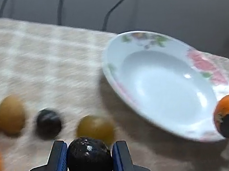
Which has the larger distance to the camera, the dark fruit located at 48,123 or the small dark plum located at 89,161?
The dark fruit is deeper.
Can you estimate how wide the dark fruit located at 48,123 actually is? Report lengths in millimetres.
I'd put it at 23 millimetres.
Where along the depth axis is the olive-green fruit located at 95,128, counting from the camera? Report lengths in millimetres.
It's about 190 millimetres away.
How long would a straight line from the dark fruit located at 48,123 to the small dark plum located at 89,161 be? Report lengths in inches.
roughly 3.6 inches
